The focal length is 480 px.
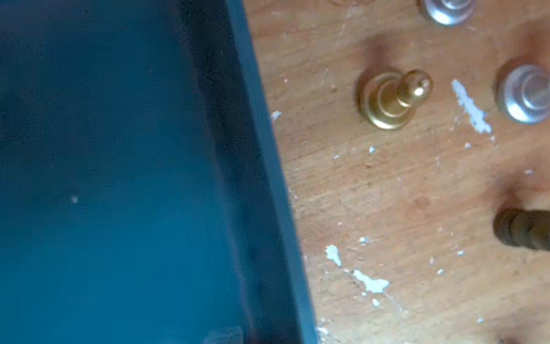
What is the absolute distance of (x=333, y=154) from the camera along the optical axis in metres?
0.229

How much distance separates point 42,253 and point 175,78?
96 mm

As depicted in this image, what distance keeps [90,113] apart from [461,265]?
0.184m

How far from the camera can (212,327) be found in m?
0.214

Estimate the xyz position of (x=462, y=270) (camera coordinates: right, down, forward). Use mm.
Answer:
(86, 44, 236)

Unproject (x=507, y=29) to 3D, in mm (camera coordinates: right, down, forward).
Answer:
(106, -61, 246)

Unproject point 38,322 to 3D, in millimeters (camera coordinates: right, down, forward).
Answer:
(-108, 64, 202)

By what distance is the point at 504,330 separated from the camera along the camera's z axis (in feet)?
0.781

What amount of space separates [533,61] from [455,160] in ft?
0.187

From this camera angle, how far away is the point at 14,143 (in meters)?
0.205

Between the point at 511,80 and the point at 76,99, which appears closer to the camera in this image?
the point at 76,99

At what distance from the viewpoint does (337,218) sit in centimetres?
22.7

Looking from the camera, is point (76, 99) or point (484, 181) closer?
point (76, 99)

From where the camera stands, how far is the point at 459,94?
9.46 inches

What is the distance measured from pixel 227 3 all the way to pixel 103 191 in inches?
3.97

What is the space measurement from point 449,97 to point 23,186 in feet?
0.656

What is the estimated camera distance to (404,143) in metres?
0.235

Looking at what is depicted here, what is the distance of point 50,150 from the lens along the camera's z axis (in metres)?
0.207

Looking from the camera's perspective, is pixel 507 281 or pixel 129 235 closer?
pixel 129 235

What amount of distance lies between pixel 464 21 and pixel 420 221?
0.293 feet

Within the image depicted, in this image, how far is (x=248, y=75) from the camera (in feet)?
0.507
